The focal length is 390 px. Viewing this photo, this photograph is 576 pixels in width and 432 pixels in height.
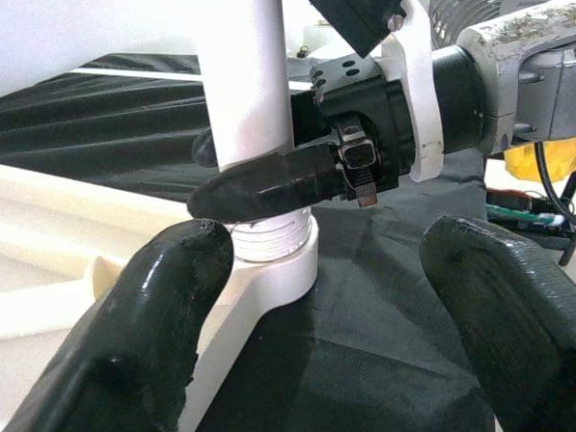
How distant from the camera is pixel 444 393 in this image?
181 mm

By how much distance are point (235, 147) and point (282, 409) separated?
0.122 m

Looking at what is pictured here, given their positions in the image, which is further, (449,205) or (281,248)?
(449,205)

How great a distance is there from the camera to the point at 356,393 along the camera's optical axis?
18.5 cm

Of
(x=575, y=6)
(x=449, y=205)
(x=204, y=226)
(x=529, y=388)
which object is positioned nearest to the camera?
(x=529, y=388)

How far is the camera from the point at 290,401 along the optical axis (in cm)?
18.5

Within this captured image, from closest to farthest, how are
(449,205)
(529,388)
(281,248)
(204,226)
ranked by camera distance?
1. (529,388)
2. (204,226)
3. (281,248)
4. (449,205)

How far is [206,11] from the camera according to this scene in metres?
0.154

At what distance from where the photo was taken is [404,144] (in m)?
0.161

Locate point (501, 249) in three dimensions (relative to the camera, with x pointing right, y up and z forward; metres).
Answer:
(0.039, -0.006, 0.071)

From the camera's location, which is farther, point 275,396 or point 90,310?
point 275,396

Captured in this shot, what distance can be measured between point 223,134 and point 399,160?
7.7 cm

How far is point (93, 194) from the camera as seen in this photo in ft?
0.847

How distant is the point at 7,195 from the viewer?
0.295 m

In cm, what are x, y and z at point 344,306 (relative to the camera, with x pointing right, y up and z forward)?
(3.3, -5.3, 22.8)

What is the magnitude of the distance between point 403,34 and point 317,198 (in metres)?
0.068

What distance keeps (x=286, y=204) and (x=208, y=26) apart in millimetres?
77

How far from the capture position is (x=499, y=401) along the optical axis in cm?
7.0

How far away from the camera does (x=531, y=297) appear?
63 mm

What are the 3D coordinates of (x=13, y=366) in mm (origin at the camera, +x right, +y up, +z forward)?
(-132, -73, 191)

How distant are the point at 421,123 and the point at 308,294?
12.6cm

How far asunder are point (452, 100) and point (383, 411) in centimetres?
13.8

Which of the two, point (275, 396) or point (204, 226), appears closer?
point (204, 226)
